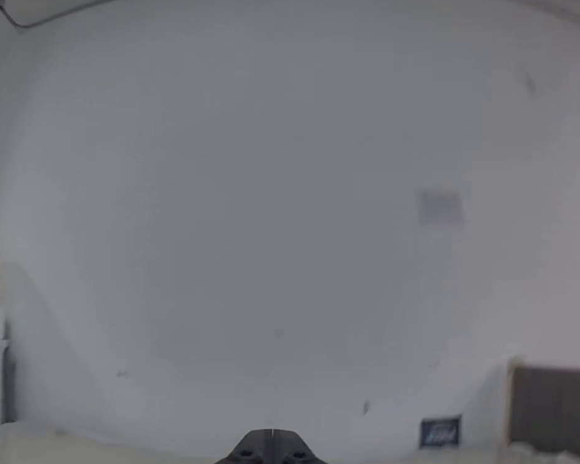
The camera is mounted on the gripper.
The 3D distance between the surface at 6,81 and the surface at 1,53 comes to 0.35 meters.
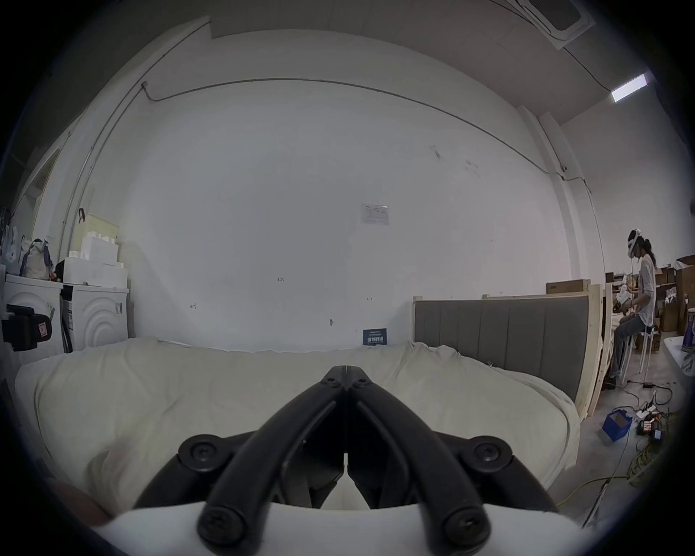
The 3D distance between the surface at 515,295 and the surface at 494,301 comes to 1.75 meters.
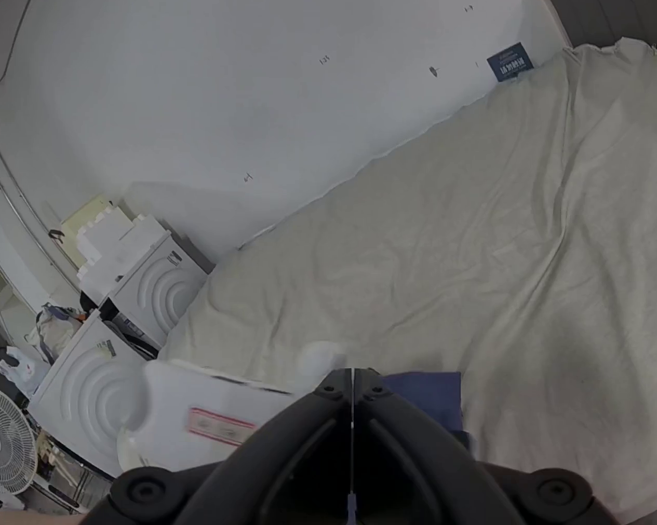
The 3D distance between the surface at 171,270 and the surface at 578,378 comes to 1.68 meters.
